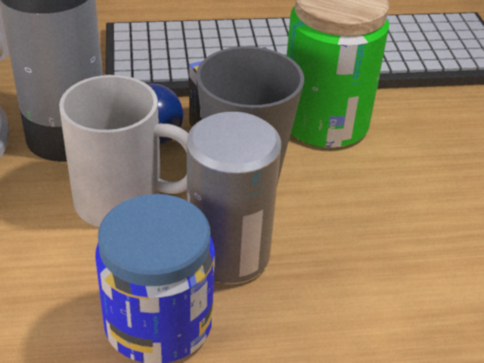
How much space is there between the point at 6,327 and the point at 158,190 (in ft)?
0.534

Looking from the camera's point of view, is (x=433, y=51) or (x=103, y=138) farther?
(x=433, y=51)

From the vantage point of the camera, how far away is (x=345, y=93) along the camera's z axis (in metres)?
0.671

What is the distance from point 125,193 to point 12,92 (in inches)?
9.10

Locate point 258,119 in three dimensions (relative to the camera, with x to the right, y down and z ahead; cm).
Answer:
(1.2, -4.5, 54.7)

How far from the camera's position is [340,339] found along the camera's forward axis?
1.823 feet

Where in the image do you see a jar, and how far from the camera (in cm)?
(336,67), 65.2 cm

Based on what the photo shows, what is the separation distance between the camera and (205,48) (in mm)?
811

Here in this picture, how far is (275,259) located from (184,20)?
381mm

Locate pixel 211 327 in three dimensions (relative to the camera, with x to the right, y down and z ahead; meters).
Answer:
(-0.022, 0.105, 0.550)

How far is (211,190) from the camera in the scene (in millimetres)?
524

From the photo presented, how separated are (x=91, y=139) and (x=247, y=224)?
0.436 ft

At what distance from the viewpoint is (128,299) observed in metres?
0.483

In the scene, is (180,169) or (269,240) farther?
(180,169)

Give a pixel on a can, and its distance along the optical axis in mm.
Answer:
(235, 190), 519 mm

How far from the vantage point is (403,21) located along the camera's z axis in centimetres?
86.8

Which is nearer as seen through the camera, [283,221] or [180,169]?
[283,221]

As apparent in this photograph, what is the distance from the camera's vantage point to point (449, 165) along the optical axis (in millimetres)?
708

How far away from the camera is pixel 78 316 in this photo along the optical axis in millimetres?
561
